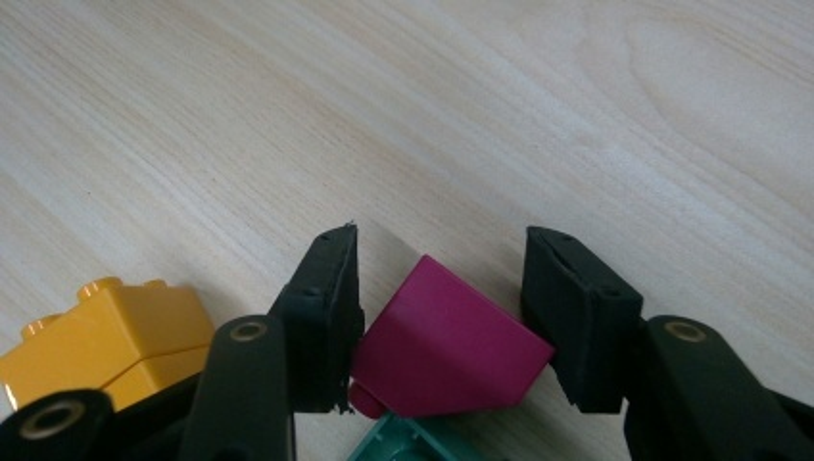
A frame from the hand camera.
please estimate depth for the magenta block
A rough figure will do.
77 mm
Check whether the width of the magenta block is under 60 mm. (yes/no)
yes
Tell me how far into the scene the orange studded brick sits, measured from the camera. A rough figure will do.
91 mm
